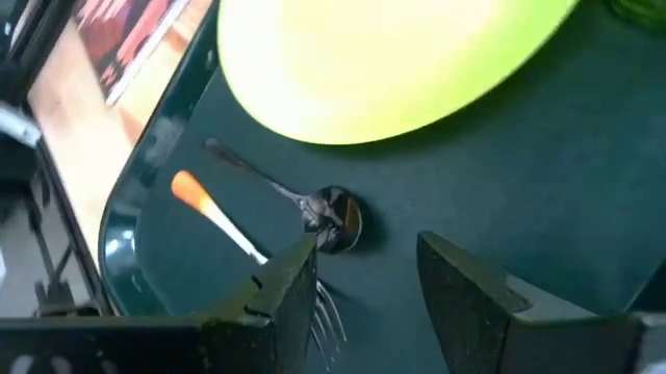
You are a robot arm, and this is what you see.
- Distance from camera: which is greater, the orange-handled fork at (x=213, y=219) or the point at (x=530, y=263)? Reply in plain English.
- Looks like the orange-handled fork at (x=213, y=219).
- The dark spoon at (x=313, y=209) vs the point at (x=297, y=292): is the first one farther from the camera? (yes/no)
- Yes.
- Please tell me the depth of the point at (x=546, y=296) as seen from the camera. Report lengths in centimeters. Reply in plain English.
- Depth: 6.5 cm.
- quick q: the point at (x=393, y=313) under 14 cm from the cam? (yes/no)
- No.
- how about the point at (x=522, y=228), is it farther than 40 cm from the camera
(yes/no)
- No.
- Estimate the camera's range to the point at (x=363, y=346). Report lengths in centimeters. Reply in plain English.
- Roughly 18.5 cm from the viewpoint.
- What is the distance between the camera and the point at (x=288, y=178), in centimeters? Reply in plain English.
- That's 23.1 cm.
